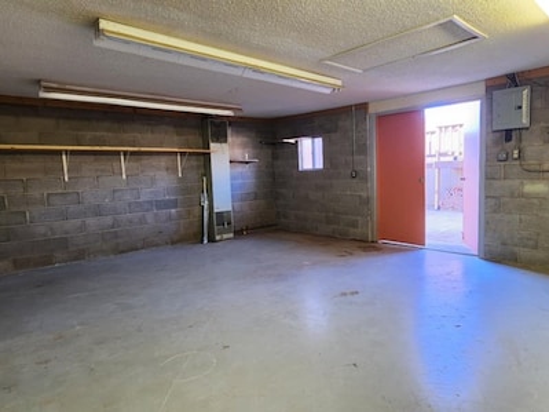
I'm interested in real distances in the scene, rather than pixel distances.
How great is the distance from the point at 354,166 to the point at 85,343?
441 centimetres

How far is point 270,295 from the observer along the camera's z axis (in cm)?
357

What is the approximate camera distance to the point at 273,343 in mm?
2603

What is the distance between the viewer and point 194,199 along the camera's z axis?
6.61 m

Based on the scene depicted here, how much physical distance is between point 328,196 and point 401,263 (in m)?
2.35

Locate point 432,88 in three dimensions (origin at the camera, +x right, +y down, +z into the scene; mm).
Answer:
(2077, -1527, 4654)

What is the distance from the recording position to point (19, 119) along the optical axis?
512cm

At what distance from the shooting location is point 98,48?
126 inches

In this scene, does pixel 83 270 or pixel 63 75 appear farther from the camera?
pixel 83 270

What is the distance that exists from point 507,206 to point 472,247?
100 centimetres

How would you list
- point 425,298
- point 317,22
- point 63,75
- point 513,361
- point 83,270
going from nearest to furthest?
point 513,361 < point 317,22 < point 425,298 < point 63,75 < point 83,270

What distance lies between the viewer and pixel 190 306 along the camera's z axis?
3439 millimetres

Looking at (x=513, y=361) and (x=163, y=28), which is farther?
(x=163, y=28)

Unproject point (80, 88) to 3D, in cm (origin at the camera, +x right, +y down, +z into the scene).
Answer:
(-216, -133, 454)

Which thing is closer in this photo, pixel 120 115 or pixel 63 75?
pixel 63 75

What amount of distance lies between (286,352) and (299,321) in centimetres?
48

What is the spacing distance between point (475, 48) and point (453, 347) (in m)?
2.47

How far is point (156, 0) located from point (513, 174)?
3964mm

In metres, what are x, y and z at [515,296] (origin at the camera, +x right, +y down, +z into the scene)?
(2.16, 0.81, 3.10)

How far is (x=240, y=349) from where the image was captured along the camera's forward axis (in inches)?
101

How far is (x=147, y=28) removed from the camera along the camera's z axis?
2742 millimetres

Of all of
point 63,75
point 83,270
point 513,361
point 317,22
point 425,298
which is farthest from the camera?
point 83,270

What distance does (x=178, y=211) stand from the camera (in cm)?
645
